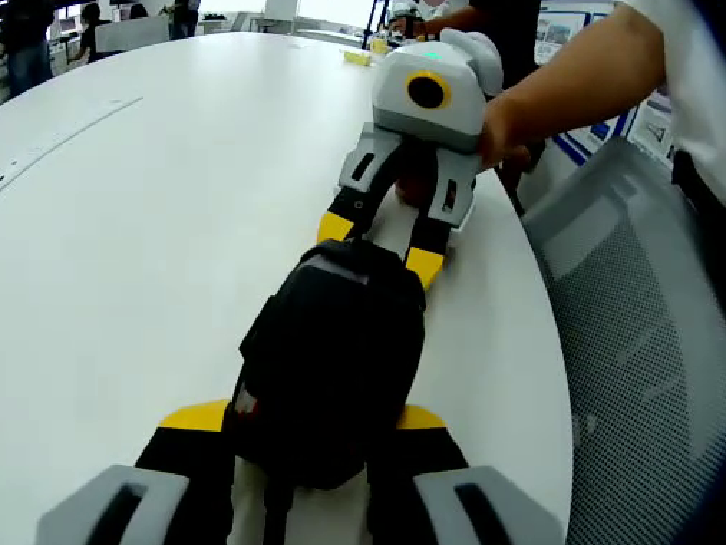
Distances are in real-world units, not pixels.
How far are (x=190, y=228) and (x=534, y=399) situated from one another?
26.7 centimetres

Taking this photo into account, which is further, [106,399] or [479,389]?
[479,389]

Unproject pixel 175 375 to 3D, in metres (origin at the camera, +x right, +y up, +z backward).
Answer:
(-0.087, -0.050, -0.119)

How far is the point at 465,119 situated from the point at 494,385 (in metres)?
0.165

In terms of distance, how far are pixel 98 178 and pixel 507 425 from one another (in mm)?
372

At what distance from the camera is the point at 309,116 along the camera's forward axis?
0.374 m

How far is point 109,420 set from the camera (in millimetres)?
89

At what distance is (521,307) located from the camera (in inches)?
9.09

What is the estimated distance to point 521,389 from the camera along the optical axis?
0.578ft

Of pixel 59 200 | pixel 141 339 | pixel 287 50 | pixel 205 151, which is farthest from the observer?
pixel 287 50

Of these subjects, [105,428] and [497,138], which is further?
[497,138]

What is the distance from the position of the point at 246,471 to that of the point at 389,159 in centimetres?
20.0

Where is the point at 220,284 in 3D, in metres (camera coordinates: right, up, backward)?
(-0.082, -0.007, -0.161)

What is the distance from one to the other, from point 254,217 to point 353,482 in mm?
182

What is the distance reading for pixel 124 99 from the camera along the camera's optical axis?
1.011 ft

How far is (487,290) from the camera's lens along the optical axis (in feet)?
0.757

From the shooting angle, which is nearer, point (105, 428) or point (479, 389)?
point (105, 428)

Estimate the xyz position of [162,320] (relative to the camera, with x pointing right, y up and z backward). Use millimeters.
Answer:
(-105, -27, -133)

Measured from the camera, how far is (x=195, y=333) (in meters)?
0.137

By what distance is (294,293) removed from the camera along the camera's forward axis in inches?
2.73

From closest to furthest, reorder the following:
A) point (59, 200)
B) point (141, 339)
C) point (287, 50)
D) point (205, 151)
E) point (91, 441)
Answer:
point (91, 441) → point (141, 339) → point (59, 200) → point (205, 151) → point (287, 50)

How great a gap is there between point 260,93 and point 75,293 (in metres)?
0.420

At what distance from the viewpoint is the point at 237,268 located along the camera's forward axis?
0.565ft
